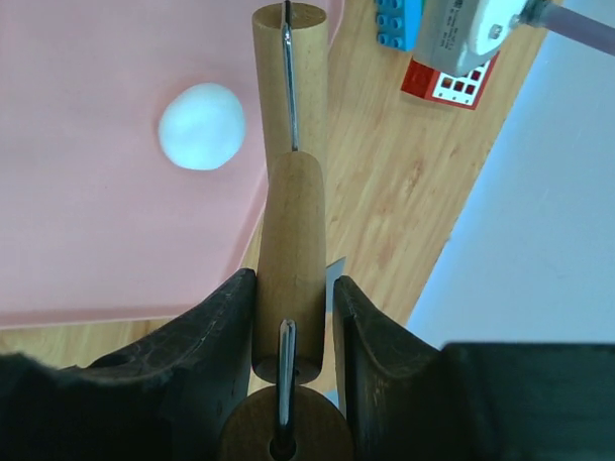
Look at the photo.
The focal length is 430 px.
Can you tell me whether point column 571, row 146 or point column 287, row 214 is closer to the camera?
point column 287, row 214
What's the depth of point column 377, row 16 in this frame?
36.7 cm
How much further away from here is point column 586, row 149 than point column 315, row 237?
38.3 cm
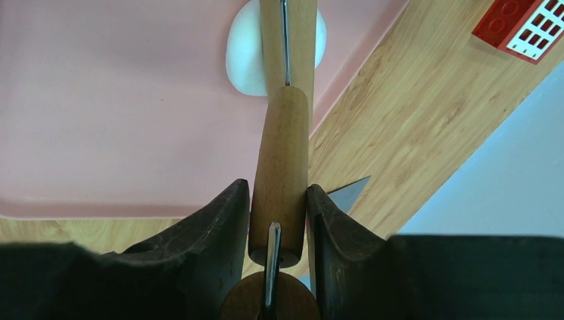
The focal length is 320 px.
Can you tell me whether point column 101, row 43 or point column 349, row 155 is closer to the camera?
point column 101, row 43
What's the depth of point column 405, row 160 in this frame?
43.3 cm
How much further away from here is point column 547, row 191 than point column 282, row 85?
28.3 cm
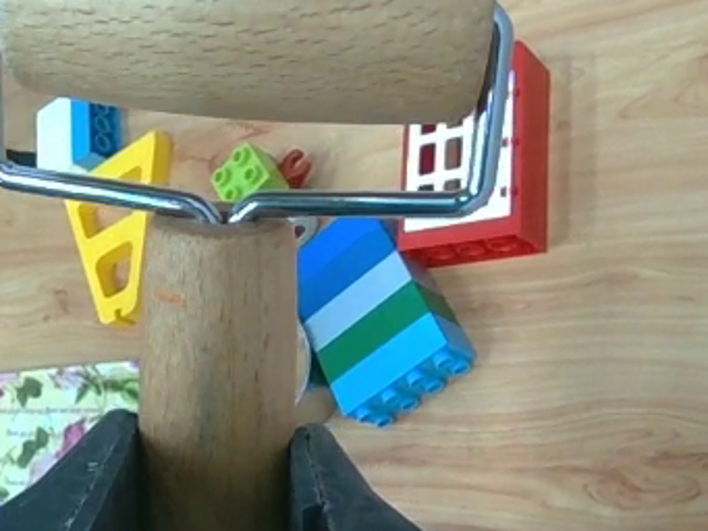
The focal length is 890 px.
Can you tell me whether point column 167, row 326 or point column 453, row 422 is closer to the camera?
point column 167, row 326
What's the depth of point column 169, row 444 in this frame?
12.2 cm
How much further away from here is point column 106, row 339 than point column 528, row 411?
17.8 cm
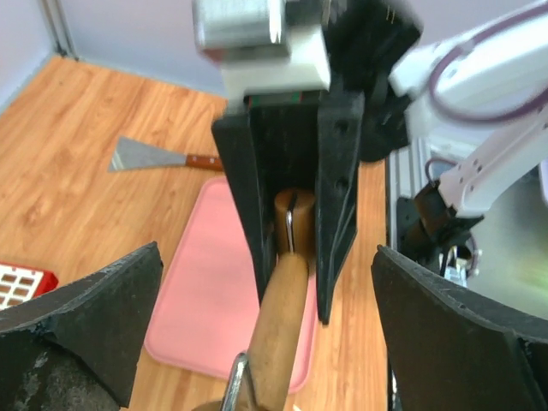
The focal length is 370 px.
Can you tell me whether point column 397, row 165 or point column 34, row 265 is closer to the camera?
point column 34, row 265
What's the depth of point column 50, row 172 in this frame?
59.3 cm
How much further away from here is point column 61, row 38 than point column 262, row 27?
60.6 cm
